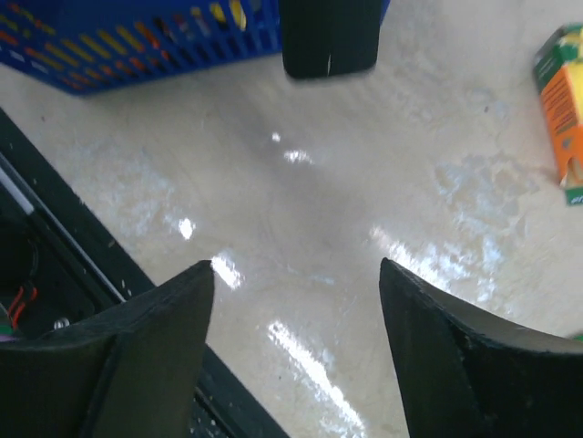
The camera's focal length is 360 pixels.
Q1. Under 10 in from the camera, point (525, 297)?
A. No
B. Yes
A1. A.

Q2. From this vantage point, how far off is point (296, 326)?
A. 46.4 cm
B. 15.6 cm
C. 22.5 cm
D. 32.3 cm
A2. D.

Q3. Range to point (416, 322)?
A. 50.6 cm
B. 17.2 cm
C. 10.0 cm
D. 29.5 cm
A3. C.

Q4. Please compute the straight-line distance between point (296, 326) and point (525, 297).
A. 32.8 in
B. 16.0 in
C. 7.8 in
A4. C.

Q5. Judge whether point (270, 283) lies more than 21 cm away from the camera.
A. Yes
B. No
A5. A.

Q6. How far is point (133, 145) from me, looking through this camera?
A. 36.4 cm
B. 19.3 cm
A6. A.

